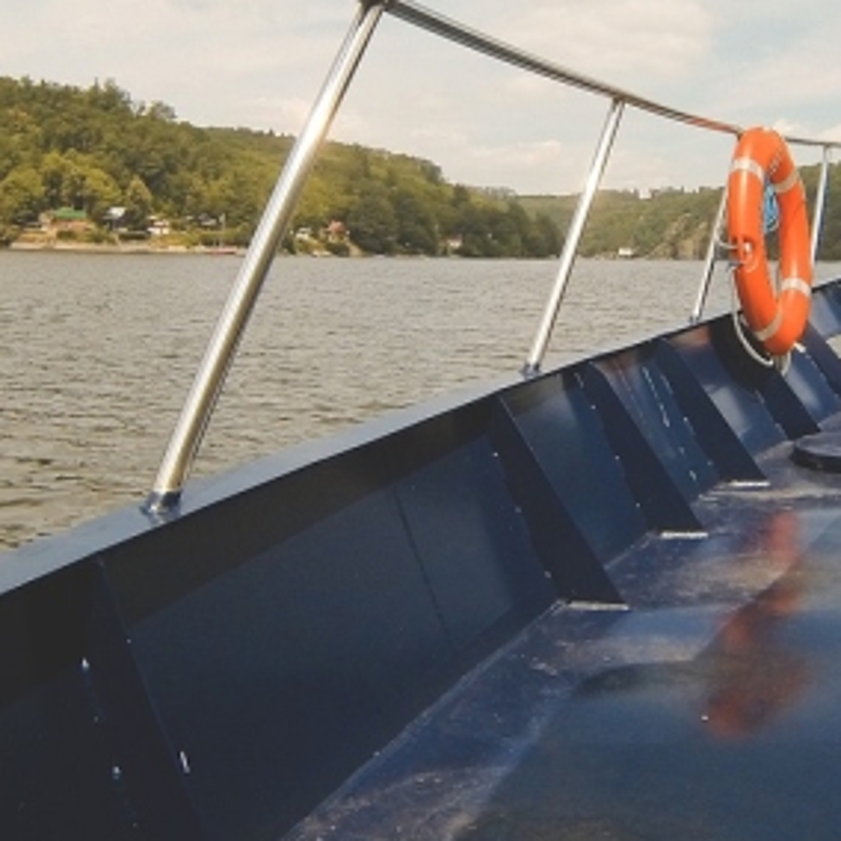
camera to the orange life ring located at [750, 250] distance pls
Answer in a sentence.

It's about 4.62 metres away.

what length is the orange life ring located at [750, 250]
Answer in a sentence.

I make the orange life ring located at [750, 250] about 0.76 metres.

What is the depth value of the railing support post located at [259, 265]? Tell me briefly.

Estimated at 1.78 metres.

